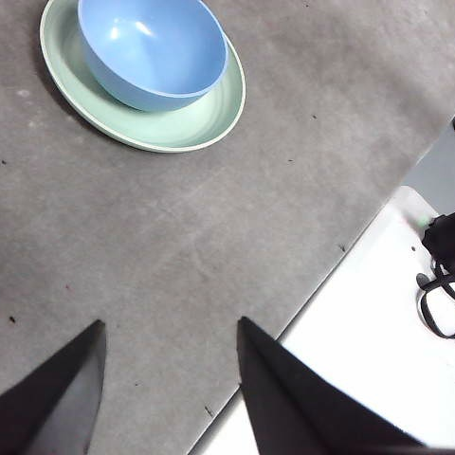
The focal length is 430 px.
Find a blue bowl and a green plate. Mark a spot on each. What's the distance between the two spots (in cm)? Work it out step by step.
Blue bowl: pixel (156, 52), depth ~ 43.2 cm
Green plate: pixel (190, 128), depth ~ 41.9 cm
Offset across the image ~ 8.5 cm
Depth offset = 43.2 - 41.9 = 1.3 cm
Total distance = sqrt(offset across the image**2 + depth offset**2) = sqrt(8.5**2 + 1.3**2) = 8.6 cm
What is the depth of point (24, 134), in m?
0.350
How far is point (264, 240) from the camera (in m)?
0.407
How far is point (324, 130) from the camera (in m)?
0.499
